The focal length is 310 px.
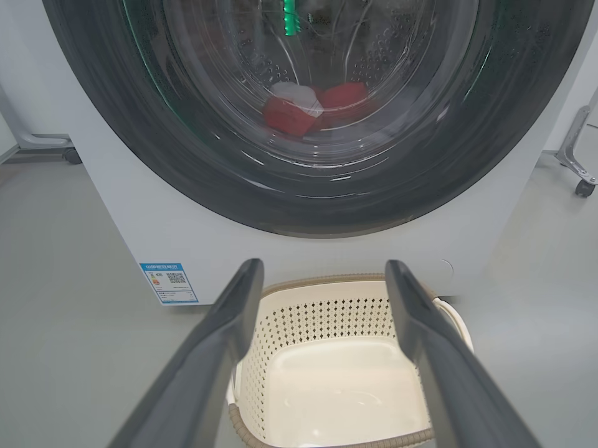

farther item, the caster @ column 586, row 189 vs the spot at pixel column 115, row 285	The caster @ column 586, row 189.
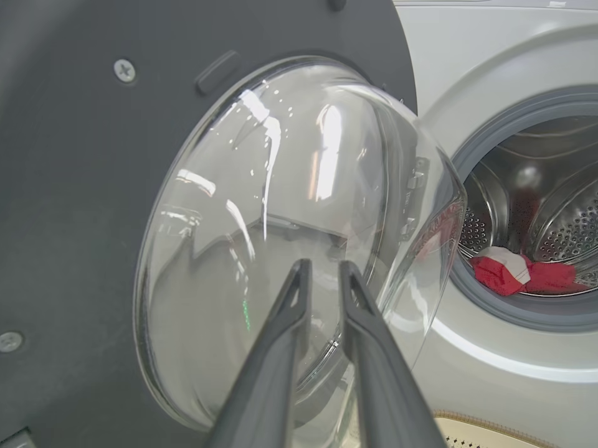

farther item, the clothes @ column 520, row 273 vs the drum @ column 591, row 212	The drum.
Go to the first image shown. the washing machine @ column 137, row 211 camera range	433 mm.
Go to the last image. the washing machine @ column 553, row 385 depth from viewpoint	401 mm.
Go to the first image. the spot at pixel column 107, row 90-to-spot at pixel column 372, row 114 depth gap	97 mm.
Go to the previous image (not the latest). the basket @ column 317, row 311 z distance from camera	481 mm.
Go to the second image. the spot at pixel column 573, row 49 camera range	290 mm.
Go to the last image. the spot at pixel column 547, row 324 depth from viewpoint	397 mm.
